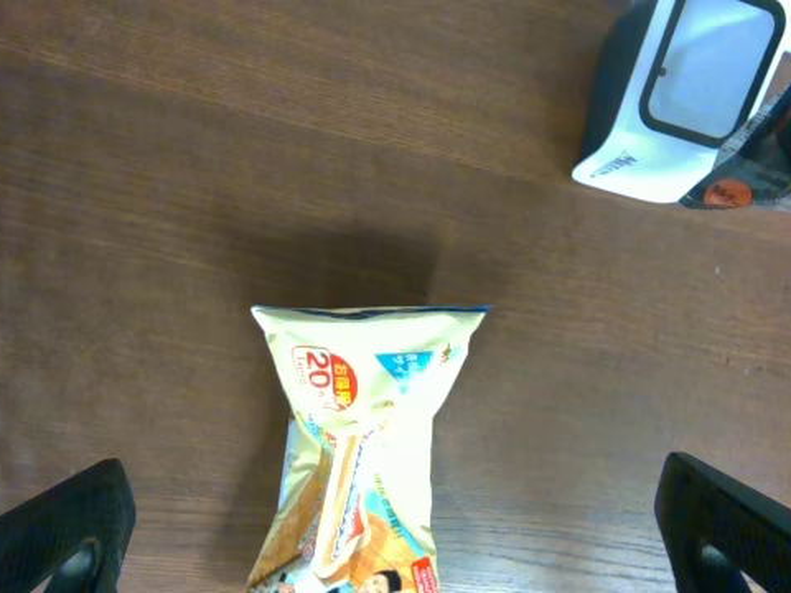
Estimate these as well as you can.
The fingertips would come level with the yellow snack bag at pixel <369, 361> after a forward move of 17 centimeters.
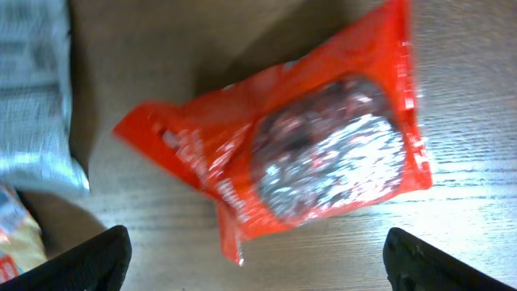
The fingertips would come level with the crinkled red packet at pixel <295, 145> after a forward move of 4 centimeters.
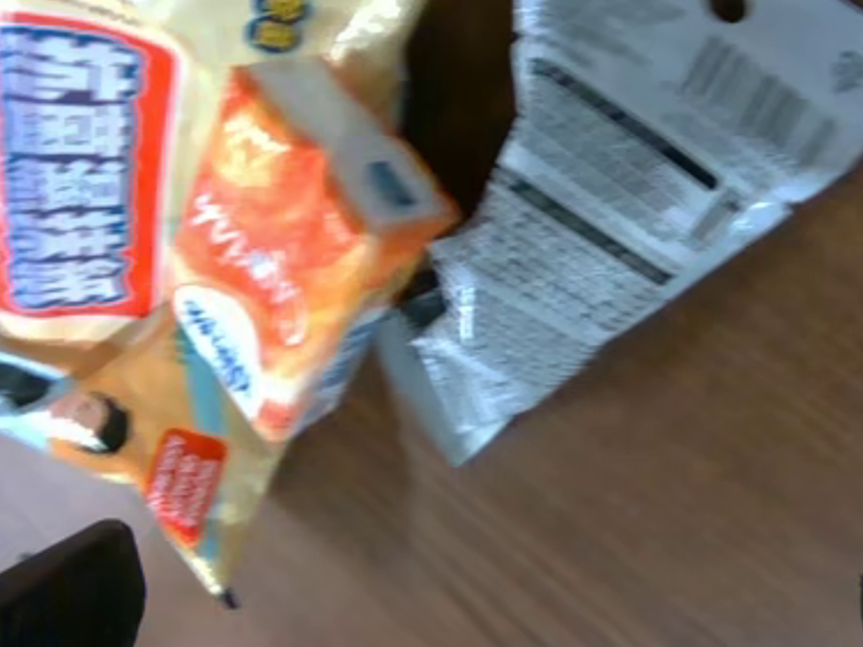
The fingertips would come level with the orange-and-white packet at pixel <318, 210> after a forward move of 6 centimeters.
